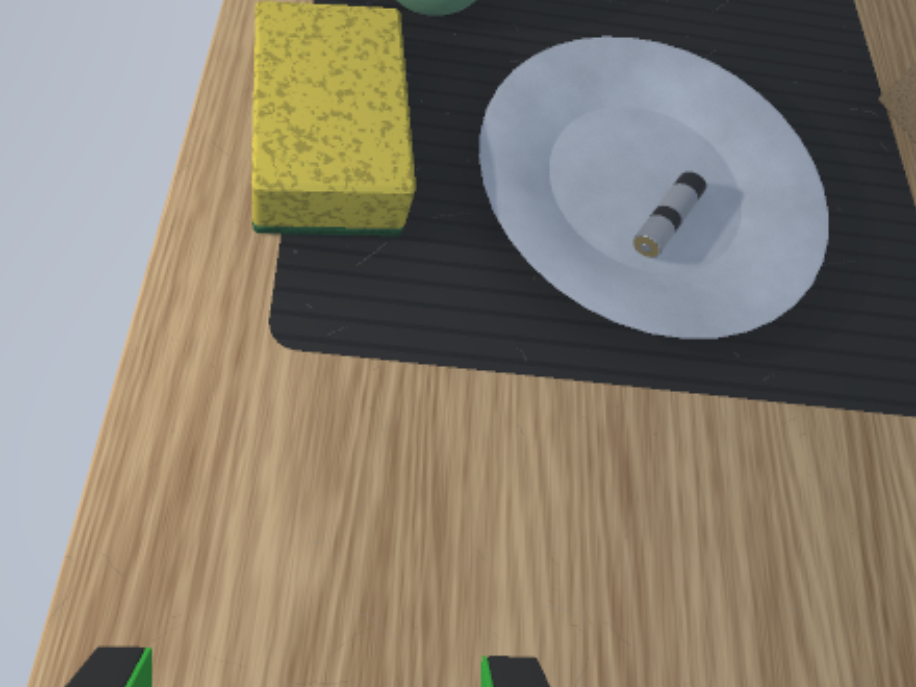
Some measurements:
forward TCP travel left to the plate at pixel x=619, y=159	0.300 m
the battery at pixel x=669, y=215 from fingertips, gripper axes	0.144 m to the right, 0.063 m up, 0.266 m forward
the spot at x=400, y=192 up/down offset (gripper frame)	0.074 m up
